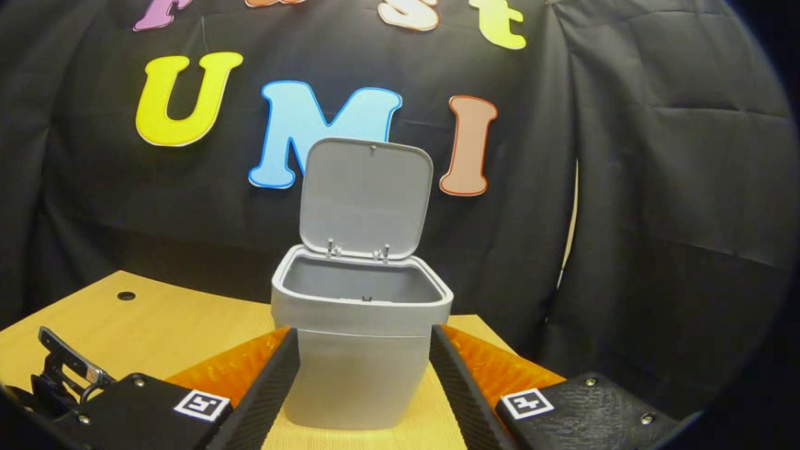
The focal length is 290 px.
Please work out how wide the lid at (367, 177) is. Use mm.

approximately 192 mm

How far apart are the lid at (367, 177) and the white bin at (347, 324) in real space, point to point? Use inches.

approximately 9.6 in

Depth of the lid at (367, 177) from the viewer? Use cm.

approximately 43.2 cm

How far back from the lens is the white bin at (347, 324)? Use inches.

approximately 10.7 in

